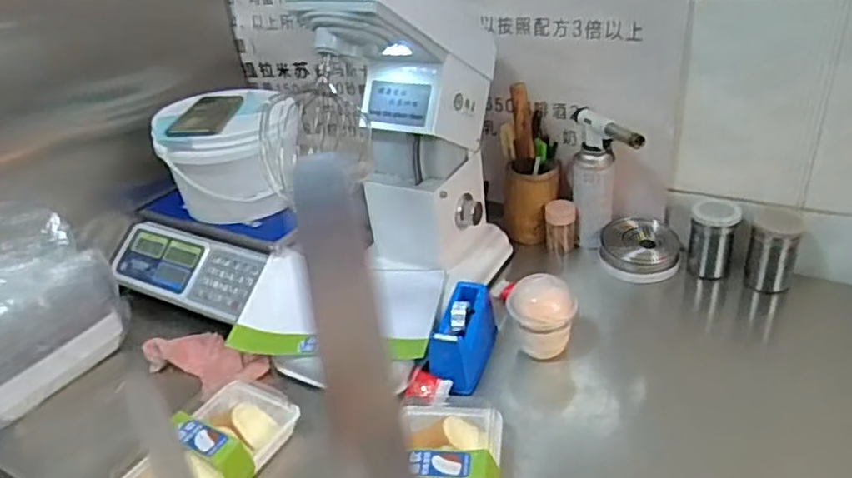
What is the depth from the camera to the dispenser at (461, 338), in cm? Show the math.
Edge pixels: (484, 285), (444, 379)
Actual span parallel to the image plane ≈ 13.9 cm
Span in pixels = sqrt((484 - 444)^2 + (379 - 285)^2) = 102 px
Focal length ≈ 650 px
Depth = focal length * actual span / span in pixels = 650 * 13.9 / 102 = 88.6 cm
